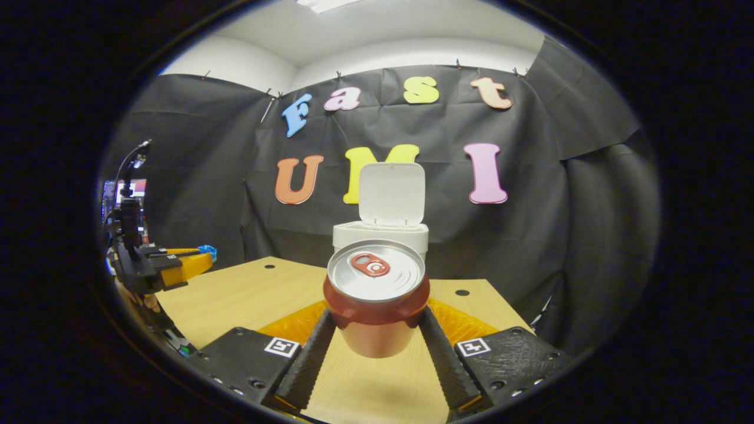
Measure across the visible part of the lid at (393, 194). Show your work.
Physical size ≈ 18.8 cm
Opposite edges: (359, 193), (424, 195)
Size in pixels = √((424 − 359)² + (195 − 193)²) = 65 px
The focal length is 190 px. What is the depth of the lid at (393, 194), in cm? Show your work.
Depth = focal length × physical size ÷ size in pixels = 190 × 18.8 ÷ 65 = 55.0 cm
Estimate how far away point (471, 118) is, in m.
0.693
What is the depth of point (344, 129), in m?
0.880
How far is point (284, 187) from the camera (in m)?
0.942
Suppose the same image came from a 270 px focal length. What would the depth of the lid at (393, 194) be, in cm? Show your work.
Depth = focal length × physical size ÷ size in pixels = 270 × 18.8 ÷ 65 = 78.1 cm
